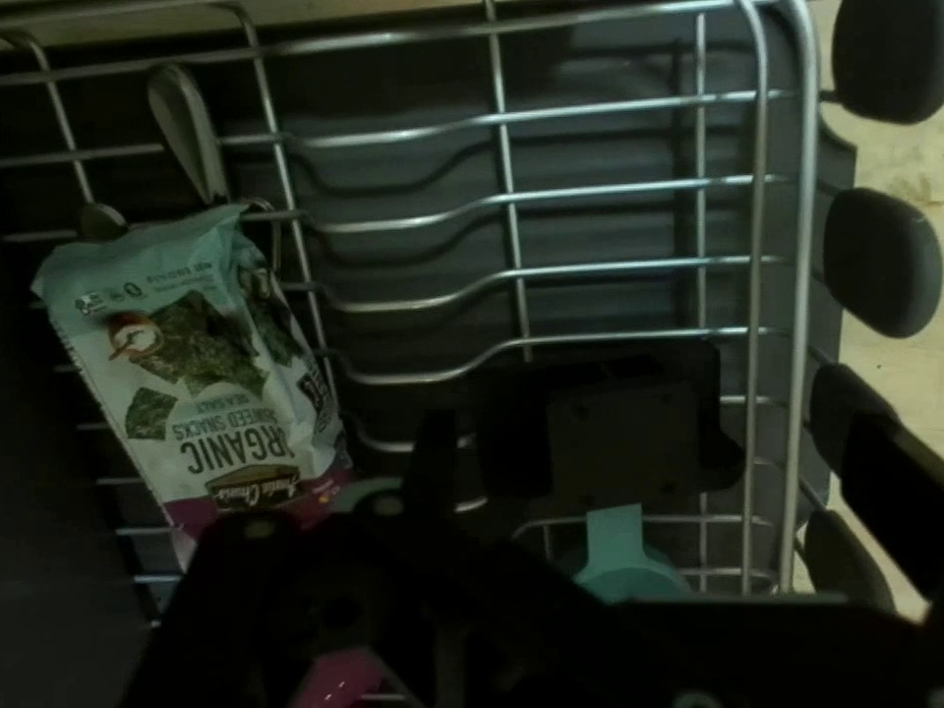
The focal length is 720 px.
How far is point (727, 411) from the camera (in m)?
0.31
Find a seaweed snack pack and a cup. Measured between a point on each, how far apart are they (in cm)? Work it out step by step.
Seaweed snack pack: at (203, 383), depth ≈ 27.9 cm
Cup: at (630, 576), depth ≈ 27.4 cm
Offset in the image plane ≈ 18.0 cm
Depth offset = 27.9 - 27.4 = 0.5 cm
Total distance = sqrt(offset in the image plane^2 + depth offset^2) = sqrt(18.0^2 + 0.5^2) = 18.0 cm
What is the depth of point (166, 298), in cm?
26.1
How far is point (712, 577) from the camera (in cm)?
34.4
